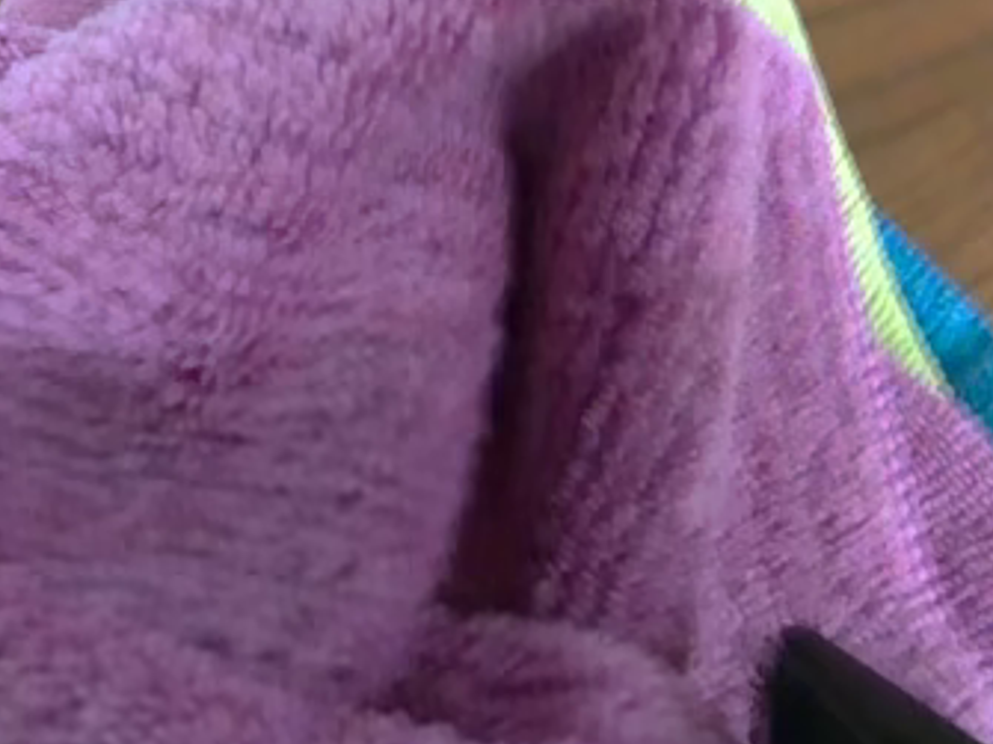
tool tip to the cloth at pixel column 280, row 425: 4cm
